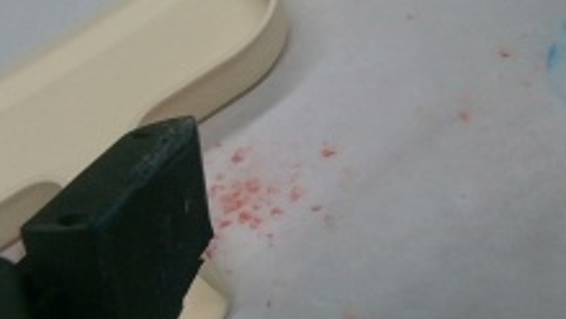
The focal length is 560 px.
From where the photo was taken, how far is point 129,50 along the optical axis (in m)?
0.255

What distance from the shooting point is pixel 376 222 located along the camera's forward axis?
16.5 centimetres

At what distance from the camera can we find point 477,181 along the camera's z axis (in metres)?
0.161

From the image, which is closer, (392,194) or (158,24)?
(392,194)

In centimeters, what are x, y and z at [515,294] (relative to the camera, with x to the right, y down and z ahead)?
(6.1, 3.6, 13.8)

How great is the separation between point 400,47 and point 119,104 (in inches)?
4.48

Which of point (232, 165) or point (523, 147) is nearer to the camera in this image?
point (523, 147)

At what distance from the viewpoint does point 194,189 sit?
0.107 meters

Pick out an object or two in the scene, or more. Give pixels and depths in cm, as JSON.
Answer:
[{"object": "dustpan", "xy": [57, 122], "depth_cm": 24.3}]

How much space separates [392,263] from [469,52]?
0.083 m

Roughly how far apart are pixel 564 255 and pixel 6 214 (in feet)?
0.586

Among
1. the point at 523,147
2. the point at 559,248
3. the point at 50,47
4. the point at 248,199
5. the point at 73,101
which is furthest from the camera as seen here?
the point at 50,47

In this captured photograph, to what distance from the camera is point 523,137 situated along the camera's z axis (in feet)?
0.537

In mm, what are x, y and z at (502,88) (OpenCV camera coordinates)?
(72, -24, 176)

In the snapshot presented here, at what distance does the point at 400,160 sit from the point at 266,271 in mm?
54

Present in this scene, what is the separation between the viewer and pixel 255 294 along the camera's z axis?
0.544 ft

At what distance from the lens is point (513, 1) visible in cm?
19.7

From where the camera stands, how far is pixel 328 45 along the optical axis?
0.711 ft
